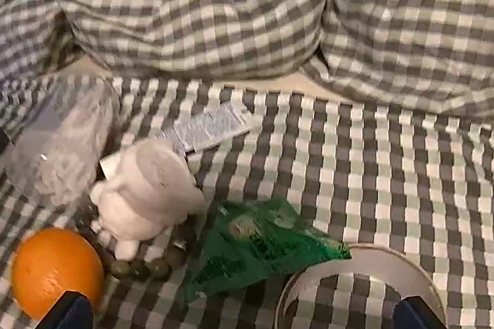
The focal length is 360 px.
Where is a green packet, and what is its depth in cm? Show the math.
Position in the image: (256, 241)
Edge pixels: (246, 201), (268, 278)
Size in pixels = √((268 - 246)² + (278 - 201)²) = 80 px
True size ≈ 4.0 cm
Distance = focal length × true size / size in pixels = 360 × 4.0 / 80 = 18.0 cm
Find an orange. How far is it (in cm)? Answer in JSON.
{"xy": [54, 262], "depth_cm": 16.5}
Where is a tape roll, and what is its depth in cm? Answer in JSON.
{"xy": [377, 262], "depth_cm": 18.0}
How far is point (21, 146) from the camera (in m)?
0.207
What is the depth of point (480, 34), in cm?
19.4
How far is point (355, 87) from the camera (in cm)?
26.9
